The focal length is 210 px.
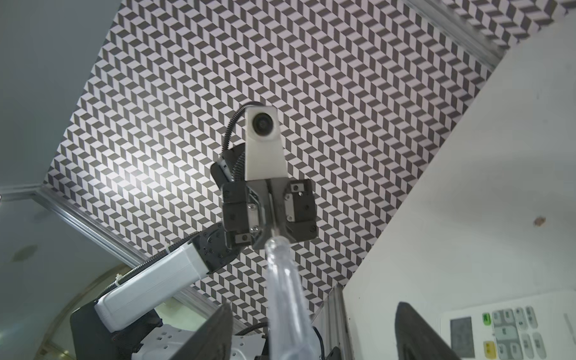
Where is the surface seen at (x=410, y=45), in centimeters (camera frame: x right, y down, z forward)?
(32.9, -33.5, 54.9)

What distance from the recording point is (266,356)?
37.0 centimetres

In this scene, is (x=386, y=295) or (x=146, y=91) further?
(x=146, y=91)

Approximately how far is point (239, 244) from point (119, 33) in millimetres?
741

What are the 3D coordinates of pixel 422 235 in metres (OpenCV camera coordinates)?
(0.244, 0.095, 0.359)

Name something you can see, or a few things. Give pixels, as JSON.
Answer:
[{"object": "screwdriver", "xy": [283, 284]}]

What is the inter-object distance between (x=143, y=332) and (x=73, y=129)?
2.187 ft

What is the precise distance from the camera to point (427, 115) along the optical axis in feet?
1.835

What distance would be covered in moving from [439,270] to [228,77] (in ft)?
2.125

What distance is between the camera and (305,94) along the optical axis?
603mm

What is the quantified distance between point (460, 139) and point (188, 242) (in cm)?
52.7

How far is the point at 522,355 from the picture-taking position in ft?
0.495

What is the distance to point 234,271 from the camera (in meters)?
0.678

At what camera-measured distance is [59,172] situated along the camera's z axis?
75.8 centimetres

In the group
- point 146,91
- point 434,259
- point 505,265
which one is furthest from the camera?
point 146,91

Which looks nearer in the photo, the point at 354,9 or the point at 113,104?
the point at 354,9

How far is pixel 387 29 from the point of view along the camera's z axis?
1.820 ft

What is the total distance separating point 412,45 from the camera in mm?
548
